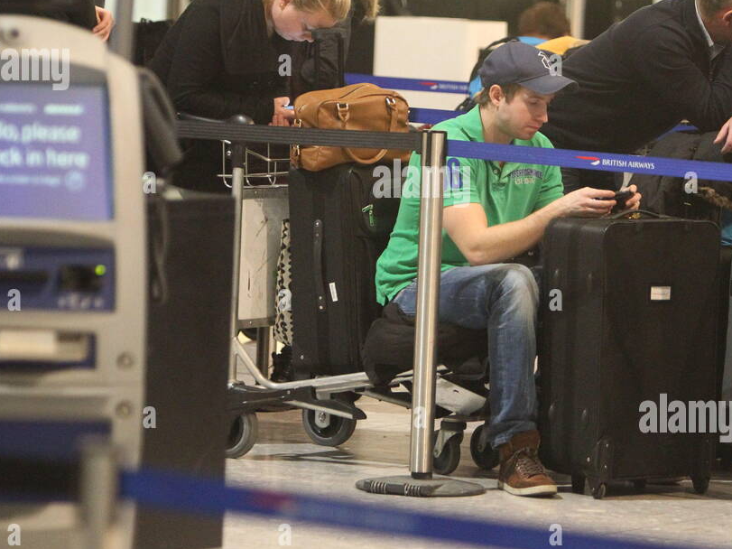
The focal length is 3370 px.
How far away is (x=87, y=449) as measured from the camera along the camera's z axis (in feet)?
13.6

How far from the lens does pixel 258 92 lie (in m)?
10.9

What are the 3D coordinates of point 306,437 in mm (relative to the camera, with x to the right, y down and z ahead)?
(-196, 535, 11084)

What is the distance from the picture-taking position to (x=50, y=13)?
6.30m

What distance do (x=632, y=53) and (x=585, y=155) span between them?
133 cm

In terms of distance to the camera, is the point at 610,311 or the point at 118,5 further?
the point at 610,311

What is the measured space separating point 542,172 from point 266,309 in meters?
1.14

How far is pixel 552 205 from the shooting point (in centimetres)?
946

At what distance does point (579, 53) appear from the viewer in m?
10.9

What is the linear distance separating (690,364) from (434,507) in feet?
3.16

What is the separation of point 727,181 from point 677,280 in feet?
2.98

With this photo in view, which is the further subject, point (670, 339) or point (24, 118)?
point (670, 339)

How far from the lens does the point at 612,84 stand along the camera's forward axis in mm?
10814

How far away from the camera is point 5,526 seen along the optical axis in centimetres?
512

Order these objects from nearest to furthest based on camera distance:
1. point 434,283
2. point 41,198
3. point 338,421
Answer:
1. point 41,198
2. point 434,283
3. point 338,421

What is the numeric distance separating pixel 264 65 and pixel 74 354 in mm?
5773

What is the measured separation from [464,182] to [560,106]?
1462mm

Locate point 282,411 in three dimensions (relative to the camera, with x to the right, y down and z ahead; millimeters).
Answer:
(-302, 492, 12148)

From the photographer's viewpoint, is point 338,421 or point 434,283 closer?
point 434,283

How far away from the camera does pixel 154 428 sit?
679 cm

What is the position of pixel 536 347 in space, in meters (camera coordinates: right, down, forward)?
(0.49, 0.21, 9.62)

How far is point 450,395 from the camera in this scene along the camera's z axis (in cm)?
979

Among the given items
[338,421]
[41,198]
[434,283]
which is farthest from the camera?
[338,421]
